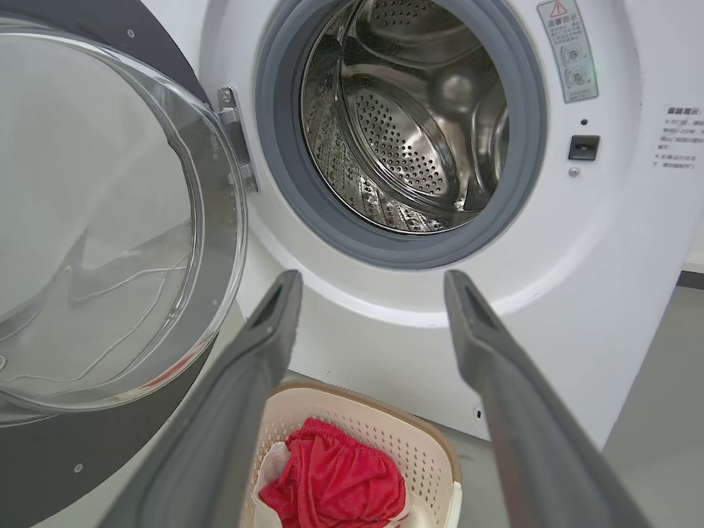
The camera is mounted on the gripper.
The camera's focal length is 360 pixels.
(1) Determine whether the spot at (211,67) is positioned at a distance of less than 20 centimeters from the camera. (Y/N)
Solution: N
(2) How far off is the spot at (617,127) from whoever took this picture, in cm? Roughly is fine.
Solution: Maybe 29 centimeters.
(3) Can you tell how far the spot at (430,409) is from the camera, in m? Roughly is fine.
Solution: The spot at (430,409) sits about 0.58 meters away.
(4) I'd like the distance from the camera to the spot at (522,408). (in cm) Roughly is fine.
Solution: Somewhere near 7 centimeters.
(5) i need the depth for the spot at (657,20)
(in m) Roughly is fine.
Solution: It's 0.23 meters away.
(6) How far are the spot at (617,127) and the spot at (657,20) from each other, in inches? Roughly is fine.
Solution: Just about 3 inches.
